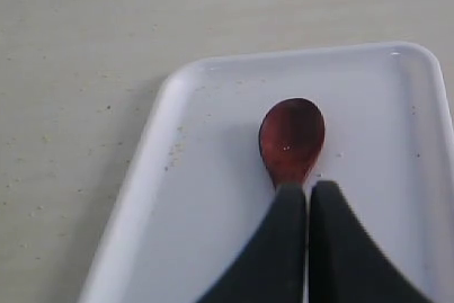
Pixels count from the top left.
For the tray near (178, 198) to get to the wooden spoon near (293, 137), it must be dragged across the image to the right.
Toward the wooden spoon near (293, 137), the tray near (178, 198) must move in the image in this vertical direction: up.
